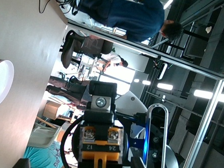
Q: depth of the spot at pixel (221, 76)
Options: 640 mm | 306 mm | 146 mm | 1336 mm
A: 1336 mm
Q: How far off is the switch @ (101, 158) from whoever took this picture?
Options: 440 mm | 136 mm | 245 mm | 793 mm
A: 136 mm
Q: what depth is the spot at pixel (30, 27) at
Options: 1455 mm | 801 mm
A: 801 mm
